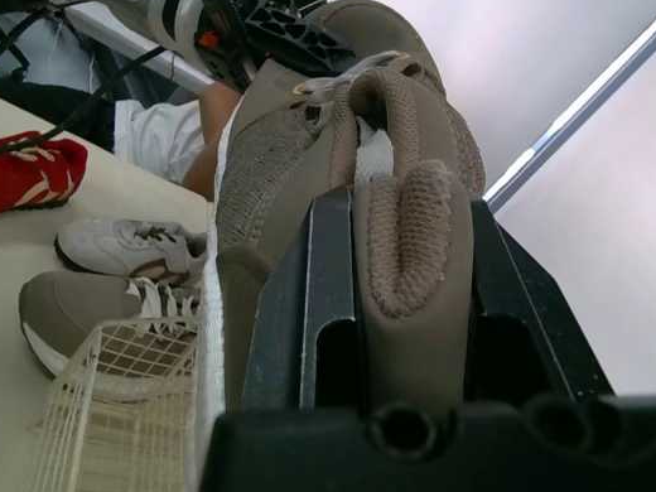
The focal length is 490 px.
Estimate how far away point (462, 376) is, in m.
0.064
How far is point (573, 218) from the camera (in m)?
0.935
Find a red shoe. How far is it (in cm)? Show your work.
Position in the image: (41, 175)
Edge pixels: (10, 153), (17, 208)
Span in the image = √((17 − 10)² + (208 − 153)²) = 55 px
True span ≈ 5.3 cm
Depth = focal length × true span ÷ span in the image = 490 × 5.3 ÷ 55 = 47.2 cm
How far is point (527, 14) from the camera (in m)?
1.114
